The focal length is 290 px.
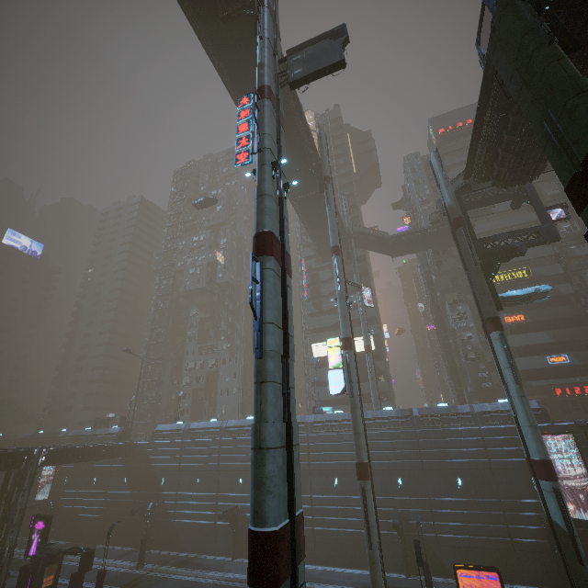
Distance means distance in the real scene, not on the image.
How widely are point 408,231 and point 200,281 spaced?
4395 centimetres

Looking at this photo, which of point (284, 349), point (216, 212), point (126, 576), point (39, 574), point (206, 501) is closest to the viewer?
point (284, 349)

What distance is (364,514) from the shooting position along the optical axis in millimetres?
19328

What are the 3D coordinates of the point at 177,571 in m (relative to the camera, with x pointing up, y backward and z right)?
(-28.11, -29.73, -11.75)

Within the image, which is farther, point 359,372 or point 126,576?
point 359,372

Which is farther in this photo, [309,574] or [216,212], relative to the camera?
[216,212]

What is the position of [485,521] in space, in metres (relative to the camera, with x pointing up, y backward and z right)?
(-20.42, -26.41, 17.21)

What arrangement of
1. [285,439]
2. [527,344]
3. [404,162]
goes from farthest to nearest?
[404,162], [527,344], [285,439]

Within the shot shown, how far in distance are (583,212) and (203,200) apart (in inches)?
1904

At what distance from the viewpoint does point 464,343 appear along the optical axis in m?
42.3

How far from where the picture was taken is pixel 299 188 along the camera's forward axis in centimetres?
3866

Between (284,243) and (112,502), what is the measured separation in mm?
48301

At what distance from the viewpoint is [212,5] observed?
71.4ft

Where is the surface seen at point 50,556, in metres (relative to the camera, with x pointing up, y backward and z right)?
(-23.20, -26.00, -21.49)

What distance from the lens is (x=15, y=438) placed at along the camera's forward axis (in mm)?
56750

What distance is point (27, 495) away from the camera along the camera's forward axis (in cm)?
3006

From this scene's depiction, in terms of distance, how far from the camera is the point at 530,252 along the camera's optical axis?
4241 centimetres

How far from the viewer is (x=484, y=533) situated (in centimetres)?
2614

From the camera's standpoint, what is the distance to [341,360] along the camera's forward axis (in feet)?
80.1

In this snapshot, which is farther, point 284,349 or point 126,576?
point 126,576

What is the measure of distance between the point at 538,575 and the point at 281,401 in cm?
3233

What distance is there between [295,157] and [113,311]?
66501 mm

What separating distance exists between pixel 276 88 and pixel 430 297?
1821 inches
